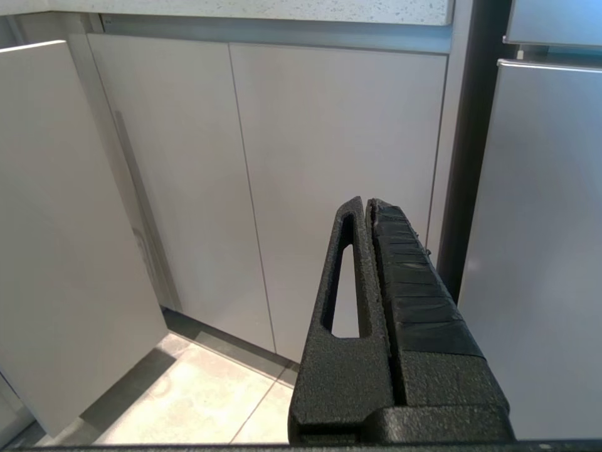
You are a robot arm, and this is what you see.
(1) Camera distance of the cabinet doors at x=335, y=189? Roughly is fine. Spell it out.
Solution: Fifty-nine centimetres.
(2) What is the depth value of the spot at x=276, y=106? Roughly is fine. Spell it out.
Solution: Fifty-seven centimetres.
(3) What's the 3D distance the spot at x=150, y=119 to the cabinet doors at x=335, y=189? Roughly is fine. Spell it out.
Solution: Thirty-six centimetres.
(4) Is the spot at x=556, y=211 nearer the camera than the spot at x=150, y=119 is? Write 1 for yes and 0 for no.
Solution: 1
